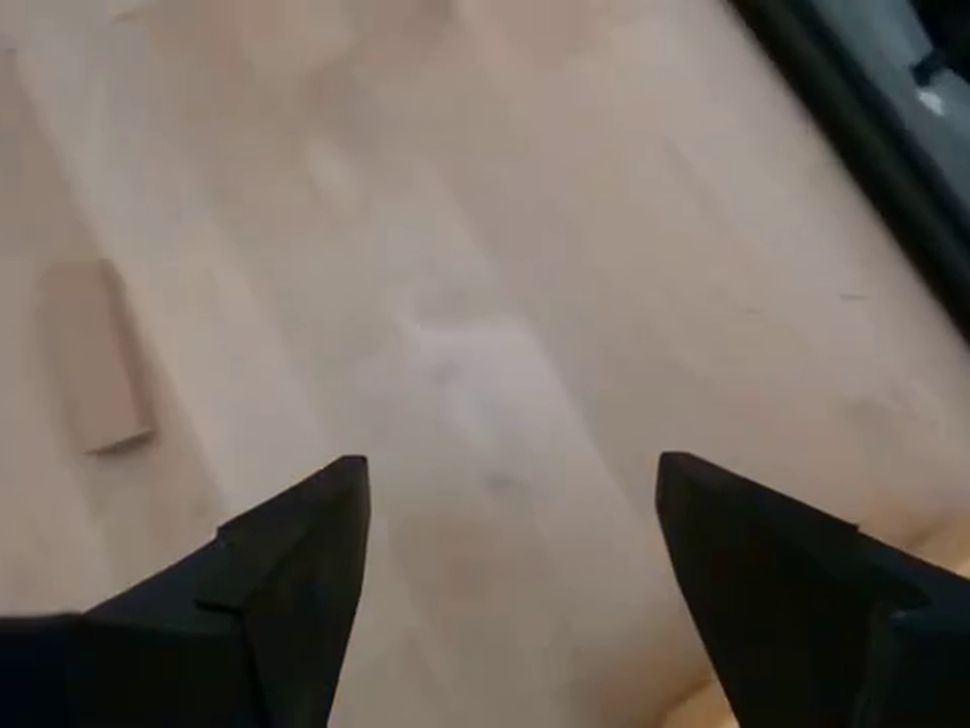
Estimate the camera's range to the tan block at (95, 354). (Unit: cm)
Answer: Depth: 26.4 cm.
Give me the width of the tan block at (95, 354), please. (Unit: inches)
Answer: Probably around 1.4 in.
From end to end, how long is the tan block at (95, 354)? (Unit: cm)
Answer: around 8.3 cm
